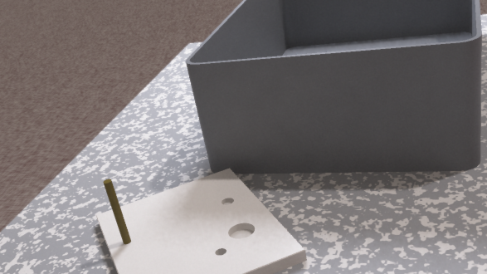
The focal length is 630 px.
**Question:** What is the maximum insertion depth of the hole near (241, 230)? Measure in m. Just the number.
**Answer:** 0.005

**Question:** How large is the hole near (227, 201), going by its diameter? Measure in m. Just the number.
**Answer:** 0.009

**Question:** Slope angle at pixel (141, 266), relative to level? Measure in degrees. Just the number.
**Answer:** 0

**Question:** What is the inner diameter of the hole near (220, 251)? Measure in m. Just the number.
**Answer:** 0.008

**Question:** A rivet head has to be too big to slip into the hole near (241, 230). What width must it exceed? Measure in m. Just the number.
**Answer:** 0.018

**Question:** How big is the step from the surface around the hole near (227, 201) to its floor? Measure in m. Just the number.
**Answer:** 0.004

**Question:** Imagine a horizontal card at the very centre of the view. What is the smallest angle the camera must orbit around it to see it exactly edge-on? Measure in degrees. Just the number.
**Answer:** 25

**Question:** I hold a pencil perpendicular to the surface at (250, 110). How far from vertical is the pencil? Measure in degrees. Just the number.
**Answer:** 90

